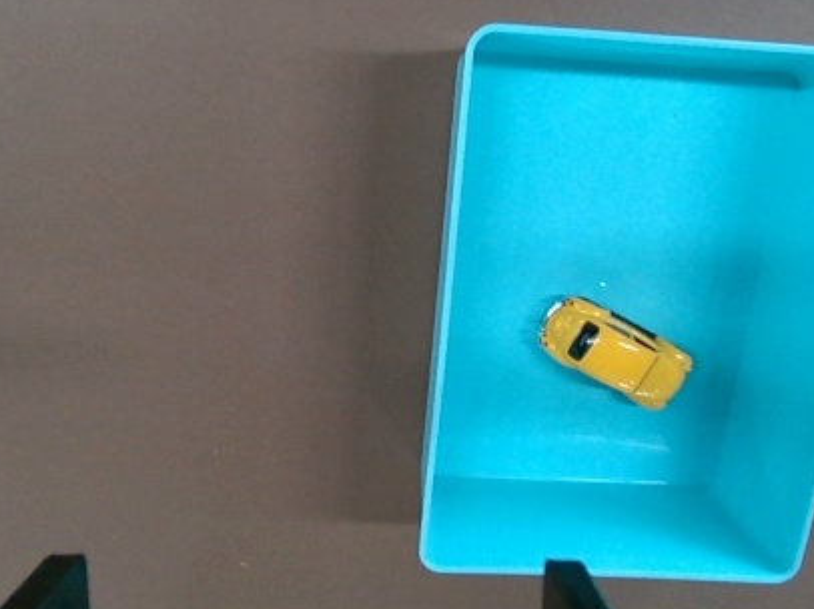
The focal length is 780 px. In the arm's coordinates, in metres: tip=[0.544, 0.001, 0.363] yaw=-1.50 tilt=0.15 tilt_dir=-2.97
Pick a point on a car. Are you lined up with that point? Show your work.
Car: pixel (614, 353)
Spot straight below the gripper: (342, 243)
Gap right in the picture ≈ 0.176 m
Gap up in the picture ≈ -0.070 m
Picture right, in the arm's axes = (cos(yaw), sin(yaw)) = (cos(-1.50), sin(-1.50)) = (0.071, -0.997)
Picture up, in the arm's axes = (-sin(yaw), cos(yaw)) = (0.997, 0.071)
Move = gap right × picture right + gap up × picture up = 0.176 × (0.071, -0.997) + (-0.070) × (0.997, 0.071) = (-0.057, -0.180) m
Target = tip + move = (0.544, 0.001) + (-0.057, -0.180) = (0.487, -0.179) m
Length of the move = √((-0.057)² + (-0.180)²) = 0.189 m
Lined up (within 0.02 m)? 0.189 ≥ 0.02, so no
